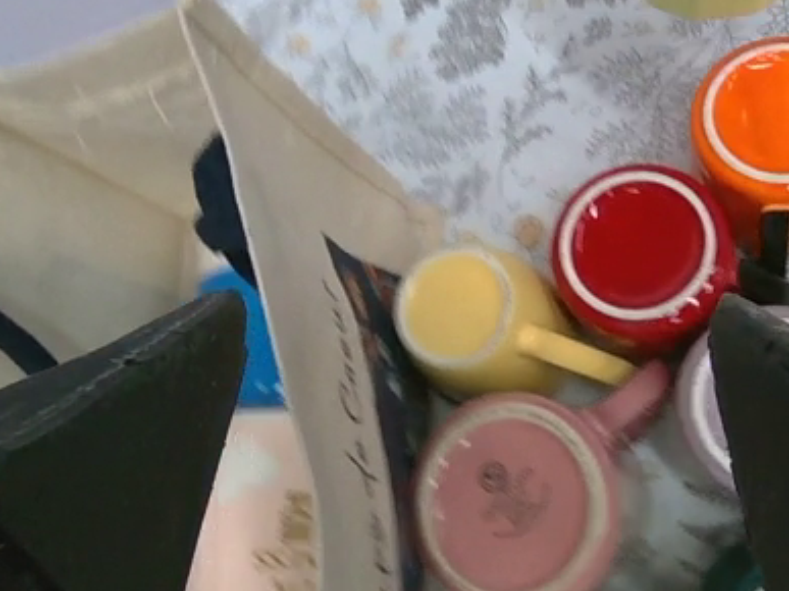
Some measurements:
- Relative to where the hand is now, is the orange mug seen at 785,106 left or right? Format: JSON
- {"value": "right"}
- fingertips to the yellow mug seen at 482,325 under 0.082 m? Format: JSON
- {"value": false}
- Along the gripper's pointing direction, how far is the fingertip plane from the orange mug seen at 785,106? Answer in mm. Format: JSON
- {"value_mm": 190}
